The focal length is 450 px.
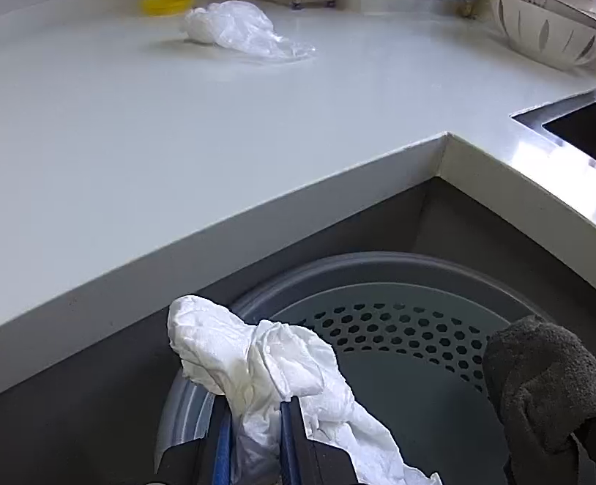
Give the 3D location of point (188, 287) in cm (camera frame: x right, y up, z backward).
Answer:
(-5.2, -2.1, -20.9)

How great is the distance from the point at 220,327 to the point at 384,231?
0.238 metres

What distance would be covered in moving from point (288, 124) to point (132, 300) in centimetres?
15.2

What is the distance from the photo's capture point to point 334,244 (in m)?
0.296

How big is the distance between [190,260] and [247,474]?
114 mm

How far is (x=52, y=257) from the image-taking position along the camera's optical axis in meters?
0.173

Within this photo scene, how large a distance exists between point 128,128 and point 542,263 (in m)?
0.300

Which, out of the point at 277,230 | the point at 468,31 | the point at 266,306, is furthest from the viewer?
the point at 468,31

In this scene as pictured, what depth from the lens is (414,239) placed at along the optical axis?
388 mm

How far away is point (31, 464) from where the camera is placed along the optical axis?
0.647ft

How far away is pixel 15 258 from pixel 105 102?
17.2cm

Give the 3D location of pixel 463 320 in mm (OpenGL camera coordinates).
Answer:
(118, -53, -301)

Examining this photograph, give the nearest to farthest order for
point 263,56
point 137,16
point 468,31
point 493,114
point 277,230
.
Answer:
point 277,230, point 493,114, point 263,56, point 137,16, point 468,31

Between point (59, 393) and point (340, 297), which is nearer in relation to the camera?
point (59, 393)

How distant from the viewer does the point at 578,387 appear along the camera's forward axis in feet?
0.435

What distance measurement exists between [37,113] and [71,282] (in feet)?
0.654

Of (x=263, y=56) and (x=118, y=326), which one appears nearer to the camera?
(x=118, y=326)

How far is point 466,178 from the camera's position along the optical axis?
1.002ft

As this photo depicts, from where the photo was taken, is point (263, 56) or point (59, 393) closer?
point (59, 393)

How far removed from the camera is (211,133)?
264 millimetres

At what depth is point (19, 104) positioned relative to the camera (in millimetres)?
305

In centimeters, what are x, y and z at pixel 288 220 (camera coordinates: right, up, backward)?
(-0.5, 1.1, -23.3)

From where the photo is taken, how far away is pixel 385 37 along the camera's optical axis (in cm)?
50.5
